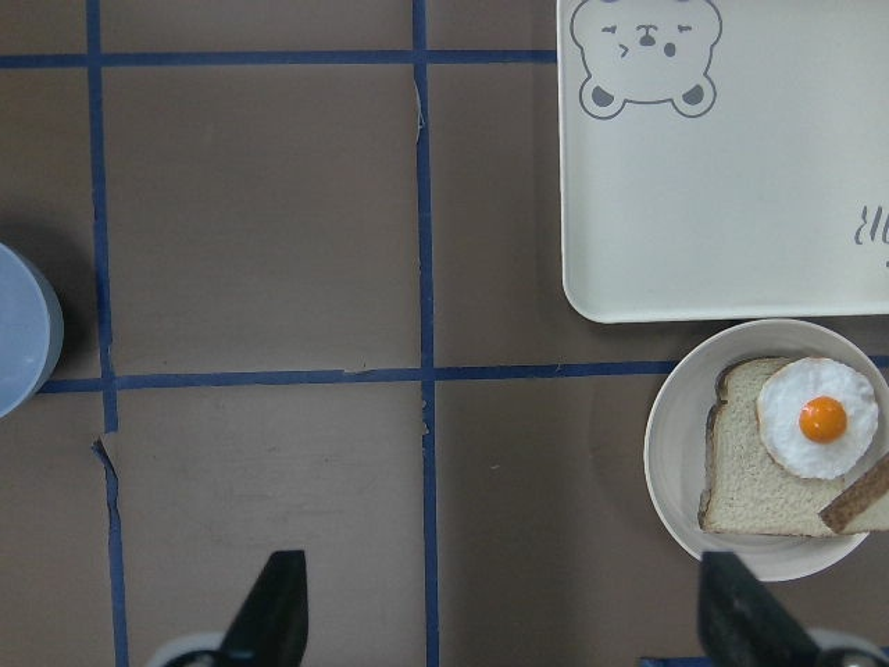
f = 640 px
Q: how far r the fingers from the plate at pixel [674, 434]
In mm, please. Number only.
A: 376
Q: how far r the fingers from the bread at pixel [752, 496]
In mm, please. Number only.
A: 397
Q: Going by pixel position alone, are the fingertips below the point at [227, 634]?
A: no
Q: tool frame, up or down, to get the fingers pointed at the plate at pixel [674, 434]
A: down
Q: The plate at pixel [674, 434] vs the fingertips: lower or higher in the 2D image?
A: higher
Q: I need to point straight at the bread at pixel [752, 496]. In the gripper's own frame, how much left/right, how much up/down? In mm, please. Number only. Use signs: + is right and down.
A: [215, 100]
